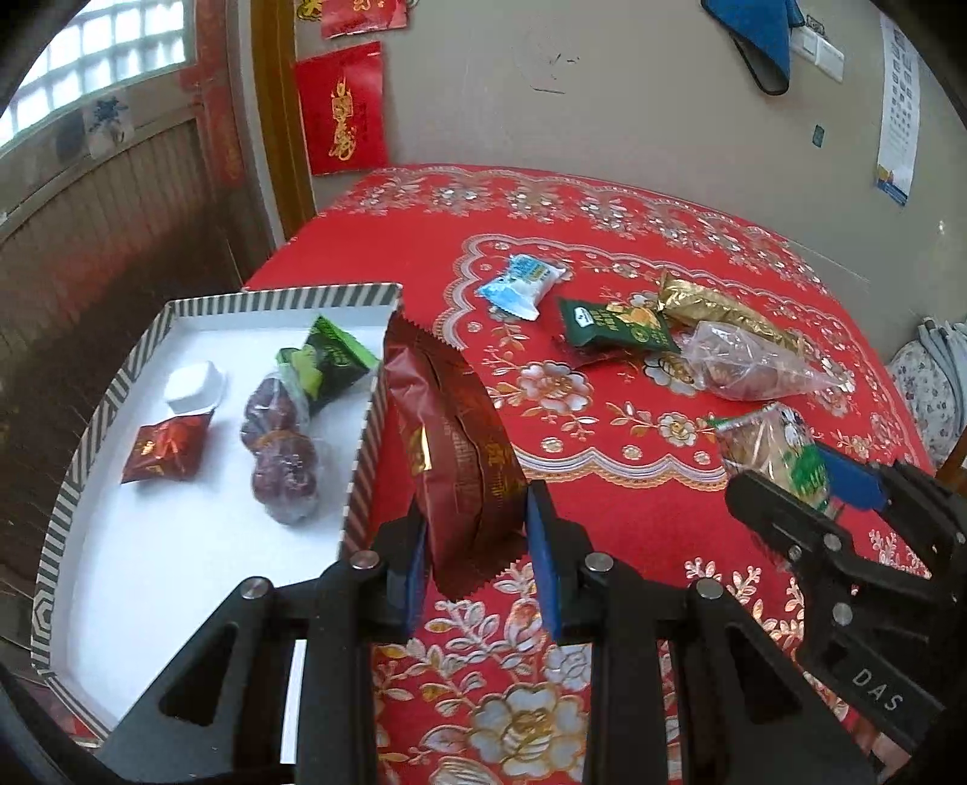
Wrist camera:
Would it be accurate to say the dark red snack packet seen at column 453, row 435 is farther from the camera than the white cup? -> no
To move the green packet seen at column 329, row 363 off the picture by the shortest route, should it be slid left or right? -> left
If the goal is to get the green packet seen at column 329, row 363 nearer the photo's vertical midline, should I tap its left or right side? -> left
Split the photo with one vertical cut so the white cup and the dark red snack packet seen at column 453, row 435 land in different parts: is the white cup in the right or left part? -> left
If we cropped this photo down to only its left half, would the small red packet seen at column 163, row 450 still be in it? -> yes
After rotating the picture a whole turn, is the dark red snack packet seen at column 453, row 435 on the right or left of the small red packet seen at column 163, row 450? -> right
